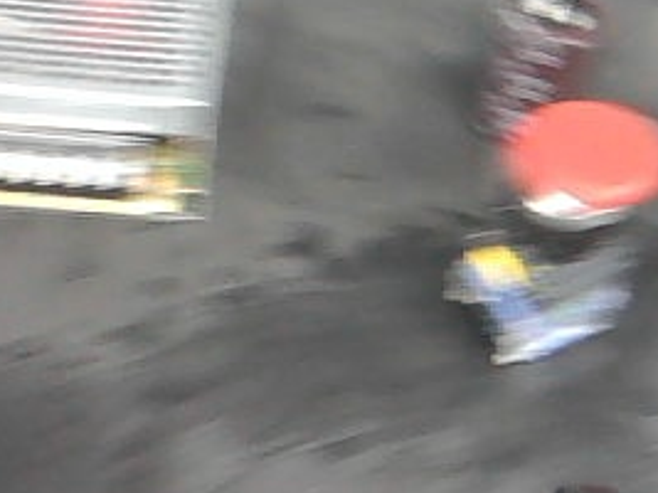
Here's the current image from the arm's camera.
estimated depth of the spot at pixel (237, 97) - 44 cm
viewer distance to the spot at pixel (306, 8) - 48 cm
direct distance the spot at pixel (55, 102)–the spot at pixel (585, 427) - 19 cm
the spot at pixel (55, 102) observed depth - 38 cm
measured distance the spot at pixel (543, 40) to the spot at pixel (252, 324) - 13 cm
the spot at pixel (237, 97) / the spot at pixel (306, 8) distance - 6 cm
